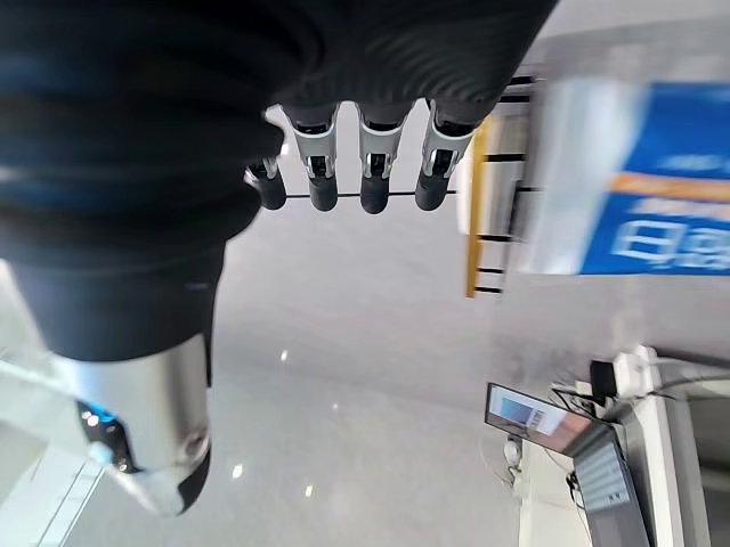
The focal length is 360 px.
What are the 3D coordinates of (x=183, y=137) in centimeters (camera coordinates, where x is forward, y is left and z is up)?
(6.0, 2.8, 2.6)

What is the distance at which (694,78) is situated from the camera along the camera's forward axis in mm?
334

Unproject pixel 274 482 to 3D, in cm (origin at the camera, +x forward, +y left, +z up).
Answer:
(145.2, 29.4, -77.3)

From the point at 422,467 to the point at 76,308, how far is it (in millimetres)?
1462

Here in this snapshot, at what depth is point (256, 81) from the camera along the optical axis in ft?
0.216

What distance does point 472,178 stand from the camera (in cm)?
38.9

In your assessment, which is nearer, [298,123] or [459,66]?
[459,66]

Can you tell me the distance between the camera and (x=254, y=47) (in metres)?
0.062

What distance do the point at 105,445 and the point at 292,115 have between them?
4.90 inches

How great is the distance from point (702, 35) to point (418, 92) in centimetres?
40.7

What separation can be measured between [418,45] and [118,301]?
0.098 m

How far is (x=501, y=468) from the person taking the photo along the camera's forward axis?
1263mm

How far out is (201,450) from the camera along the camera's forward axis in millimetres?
139

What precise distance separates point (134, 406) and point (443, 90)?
0.422 ft

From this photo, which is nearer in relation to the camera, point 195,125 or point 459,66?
point 195,125

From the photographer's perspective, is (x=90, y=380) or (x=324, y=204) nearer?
(x=90, y=380)

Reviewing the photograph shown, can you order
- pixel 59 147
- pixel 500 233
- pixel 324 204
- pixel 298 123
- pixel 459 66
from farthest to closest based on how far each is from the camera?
pixel 500 233 > pixel 324 204 > pixel 298 123 > pixel 459 66 > pixel 59 147

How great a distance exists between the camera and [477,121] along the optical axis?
0.113 m

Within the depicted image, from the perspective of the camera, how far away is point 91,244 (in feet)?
0.207

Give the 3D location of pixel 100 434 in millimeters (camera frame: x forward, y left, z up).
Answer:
(115, 79, -46)

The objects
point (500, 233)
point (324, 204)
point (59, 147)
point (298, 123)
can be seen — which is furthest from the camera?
point (500, 233)

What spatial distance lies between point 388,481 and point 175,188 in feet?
4.912

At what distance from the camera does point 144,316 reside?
0.097 m
